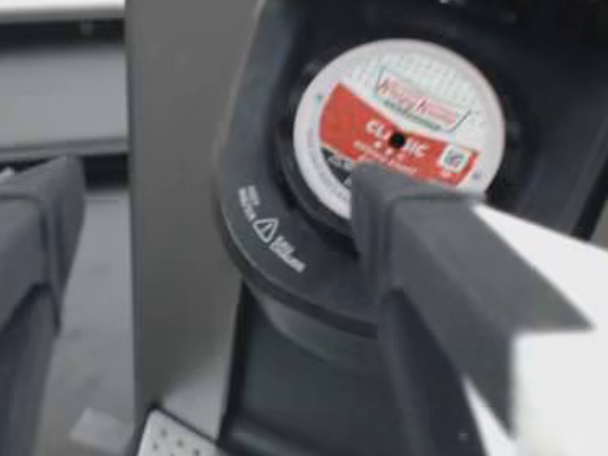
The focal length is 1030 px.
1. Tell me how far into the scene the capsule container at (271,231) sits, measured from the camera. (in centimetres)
I'd say 25.4 cm.
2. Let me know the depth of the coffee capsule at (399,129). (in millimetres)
About 256 mm from the camera.
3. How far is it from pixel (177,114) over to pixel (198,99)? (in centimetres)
Close to 1.2 cm.
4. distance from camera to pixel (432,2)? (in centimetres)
Close to 27.1 cm.
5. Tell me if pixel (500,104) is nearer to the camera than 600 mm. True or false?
True
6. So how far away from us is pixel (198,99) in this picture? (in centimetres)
Its depth is about 35.0 cm.
